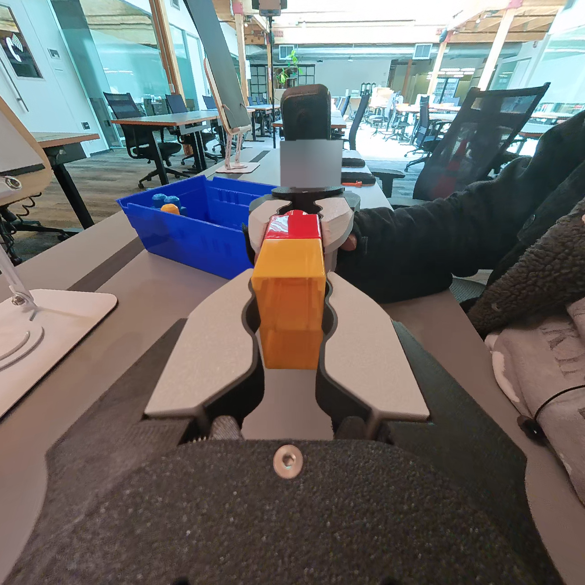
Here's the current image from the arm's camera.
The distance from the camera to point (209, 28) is 90.2 centimeters.
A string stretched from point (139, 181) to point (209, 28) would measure 301.3 centimeters.
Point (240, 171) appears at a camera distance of 109.4 centimeters.
